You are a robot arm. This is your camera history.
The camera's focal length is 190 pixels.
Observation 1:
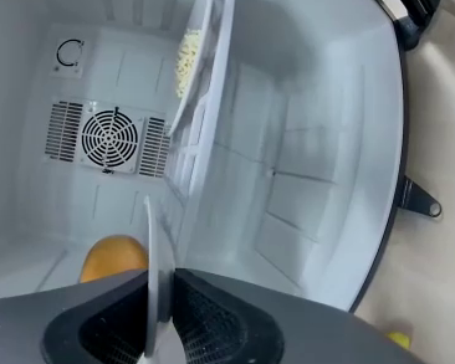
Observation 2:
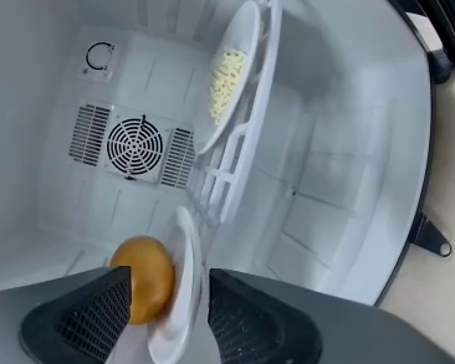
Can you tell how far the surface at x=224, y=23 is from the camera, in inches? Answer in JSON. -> {"value_in": 7.3}
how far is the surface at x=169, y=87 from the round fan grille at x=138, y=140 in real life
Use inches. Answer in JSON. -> {"value_in": 3.5}
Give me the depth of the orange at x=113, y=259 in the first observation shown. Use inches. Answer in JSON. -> {"value_in": 4.8}
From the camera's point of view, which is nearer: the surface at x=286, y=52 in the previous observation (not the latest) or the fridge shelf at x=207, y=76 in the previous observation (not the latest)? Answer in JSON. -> {"value": "fridge shelf at x=207, y=76 in the previous observation (not the latest)"}
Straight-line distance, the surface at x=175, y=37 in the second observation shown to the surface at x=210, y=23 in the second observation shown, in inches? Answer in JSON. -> {"value_in": 2.4}
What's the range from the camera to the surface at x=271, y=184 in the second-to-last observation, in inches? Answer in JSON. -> {"value_in": 11.7}
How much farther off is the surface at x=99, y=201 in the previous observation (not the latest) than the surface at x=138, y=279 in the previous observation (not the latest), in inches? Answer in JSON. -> {"value_in": 5.6}
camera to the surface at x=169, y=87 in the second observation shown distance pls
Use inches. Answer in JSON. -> {"value_in": 9.4}
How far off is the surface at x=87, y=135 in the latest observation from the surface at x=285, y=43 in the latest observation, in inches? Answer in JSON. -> {"value_in": 11.2}
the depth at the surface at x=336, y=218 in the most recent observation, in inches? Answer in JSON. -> {"value_in": 8.8}
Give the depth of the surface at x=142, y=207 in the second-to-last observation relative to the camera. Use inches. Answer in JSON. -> {"value_in": 10.0}
